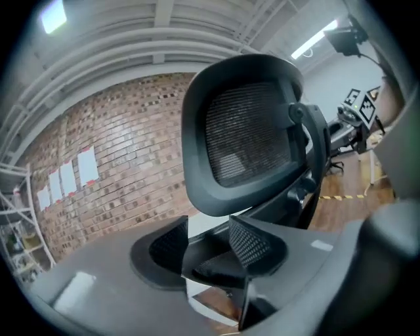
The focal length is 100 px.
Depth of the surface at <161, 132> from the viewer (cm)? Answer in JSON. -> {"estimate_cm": 78}
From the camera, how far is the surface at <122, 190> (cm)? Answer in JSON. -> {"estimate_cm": 60}
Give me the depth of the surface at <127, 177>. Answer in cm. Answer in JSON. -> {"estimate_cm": 63}
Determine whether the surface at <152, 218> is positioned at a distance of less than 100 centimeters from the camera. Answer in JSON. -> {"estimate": true}
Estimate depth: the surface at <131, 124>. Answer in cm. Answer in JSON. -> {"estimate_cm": 68}
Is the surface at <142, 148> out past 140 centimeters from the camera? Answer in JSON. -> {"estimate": false}
